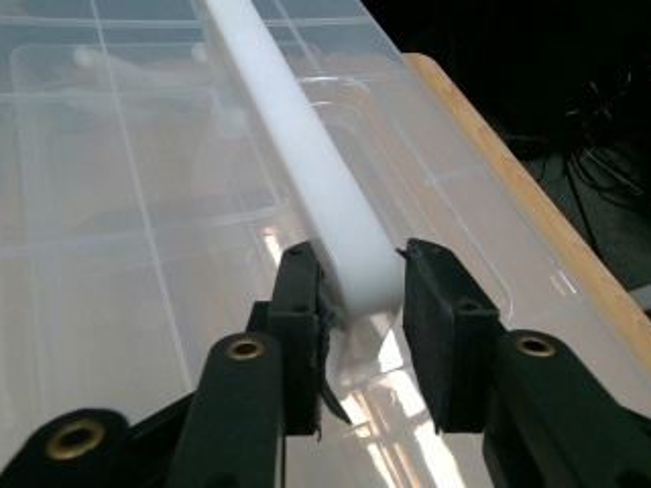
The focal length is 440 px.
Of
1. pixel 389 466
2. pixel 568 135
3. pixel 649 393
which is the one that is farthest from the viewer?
pixel 568 135

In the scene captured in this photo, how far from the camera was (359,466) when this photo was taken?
0.863 ft

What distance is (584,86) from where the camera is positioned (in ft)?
4.423

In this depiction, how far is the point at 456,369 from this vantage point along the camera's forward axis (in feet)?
0.247

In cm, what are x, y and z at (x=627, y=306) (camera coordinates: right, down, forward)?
(27.7, 5.7, 40.0)

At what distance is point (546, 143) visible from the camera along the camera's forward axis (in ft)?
5.119

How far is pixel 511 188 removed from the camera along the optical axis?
1.514 ft

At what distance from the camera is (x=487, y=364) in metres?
0.075

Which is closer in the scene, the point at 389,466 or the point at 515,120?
the point at 389,466

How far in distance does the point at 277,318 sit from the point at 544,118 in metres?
1.650

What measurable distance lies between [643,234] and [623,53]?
602 mm

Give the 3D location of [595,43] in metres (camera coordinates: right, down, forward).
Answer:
(0.787, -0.585, 1.275)

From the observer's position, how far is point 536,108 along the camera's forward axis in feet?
4.870

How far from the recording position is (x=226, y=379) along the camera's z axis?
0.062 metres

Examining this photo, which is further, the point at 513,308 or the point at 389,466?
the point at 513,308

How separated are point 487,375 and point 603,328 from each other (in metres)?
0.370

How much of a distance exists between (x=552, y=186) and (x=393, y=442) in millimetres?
1509
